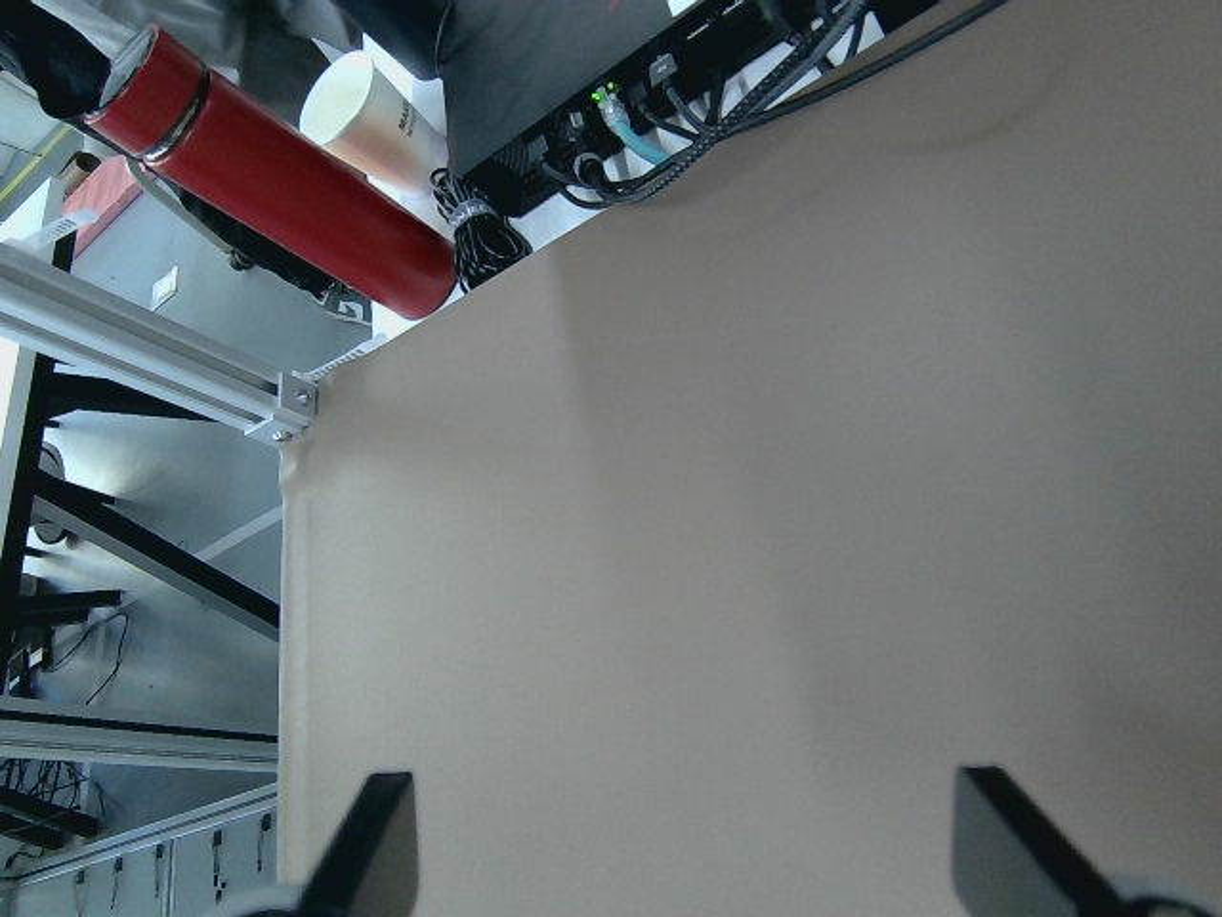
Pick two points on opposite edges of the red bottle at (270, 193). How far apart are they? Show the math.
Physical size ≈ 5.9 cm
Endpoints: (248, 224), (308, 141)
Apparent size = √((308 − 248)² + (224 − 141)²) = 102 px
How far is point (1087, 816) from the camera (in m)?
0.252
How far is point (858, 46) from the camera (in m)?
0.399
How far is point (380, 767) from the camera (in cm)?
40.9
